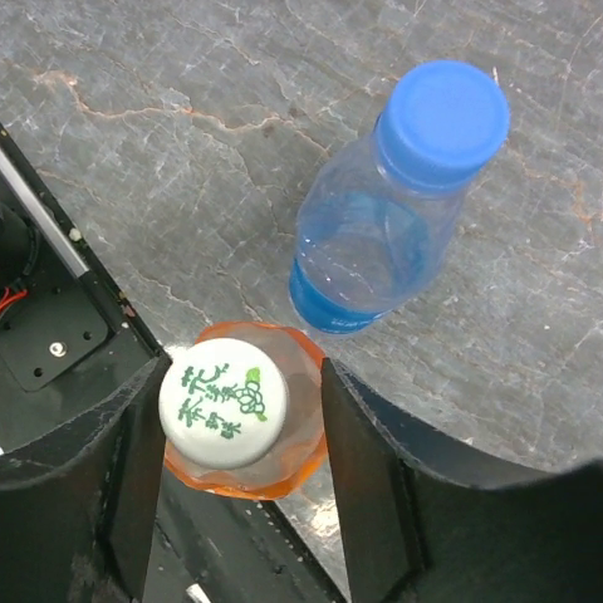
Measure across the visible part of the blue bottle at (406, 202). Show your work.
Actual size ~ 4.9 cm
Endpoints: (327, 162), (453, 227)
Size in pixels = sqrt((453 - 327)**2 + (227 - 162)**2) = 142 px
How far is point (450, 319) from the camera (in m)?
0.34
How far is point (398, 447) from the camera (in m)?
0.08
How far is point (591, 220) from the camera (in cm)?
35.1
